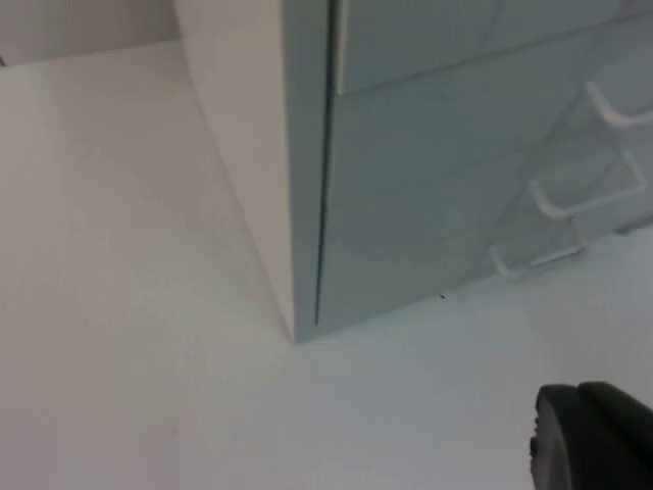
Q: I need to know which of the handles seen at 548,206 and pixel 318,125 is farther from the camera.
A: handles seen at 548,206
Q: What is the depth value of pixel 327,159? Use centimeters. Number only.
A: 24.9
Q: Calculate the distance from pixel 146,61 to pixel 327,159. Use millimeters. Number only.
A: 391
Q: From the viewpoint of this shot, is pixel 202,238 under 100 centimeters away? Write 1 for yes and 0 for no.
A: 1
